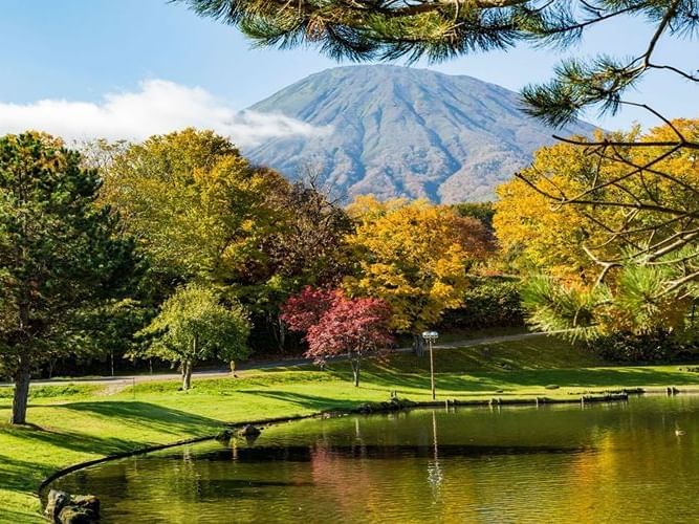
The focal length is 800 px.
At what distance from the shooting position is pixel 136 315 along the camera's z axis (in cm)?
2775

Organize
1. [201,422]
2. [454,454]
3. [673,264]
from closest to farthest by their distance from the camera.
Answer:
[673,264] → [454,454] → [201,422]

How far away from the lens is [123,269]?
2719 cm

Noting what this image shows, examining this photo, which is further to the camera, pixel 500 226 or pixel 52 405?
pixel 500 226

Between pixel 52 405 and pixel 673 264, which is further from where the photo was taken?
pixel 52 405

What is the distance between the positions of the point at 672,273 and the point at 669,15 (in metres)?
1.81

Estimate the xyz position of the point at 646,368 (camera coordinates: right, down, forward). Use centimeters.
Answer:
(1714, 615, 4644)

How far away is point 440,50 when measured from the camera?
779 cm

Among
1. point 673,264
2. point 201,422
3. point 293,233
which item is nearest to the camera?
point 673,264

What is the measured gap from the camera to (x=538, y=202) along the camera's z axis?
1757 inches

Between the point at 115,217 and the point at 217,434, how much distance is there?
28.0 feet

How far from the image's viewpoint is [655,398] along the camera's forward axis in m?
36.9

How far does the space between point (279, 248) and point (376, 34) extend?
4480 cm

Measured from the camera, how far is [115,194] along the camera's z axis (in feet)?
171

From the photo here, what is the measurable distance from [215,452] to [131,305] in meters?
8.48

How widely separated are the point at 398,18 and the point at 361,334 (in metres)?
34.3

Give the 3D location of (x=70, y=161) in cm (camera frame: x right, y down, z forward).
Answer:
(-910, -327, 2623)

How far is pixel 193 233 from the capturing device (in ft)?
158

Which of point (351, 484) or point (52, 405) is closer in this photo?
point (351, 484)

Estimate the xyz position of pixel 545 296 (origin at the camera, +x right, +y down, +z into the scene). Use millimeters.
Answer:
(1388, 241, 5691)

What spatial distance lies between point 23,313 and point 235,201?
24858 mm

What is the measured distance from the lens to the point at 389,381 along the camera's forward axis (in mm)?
44188

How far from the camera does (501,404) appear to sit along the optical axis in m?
36.6
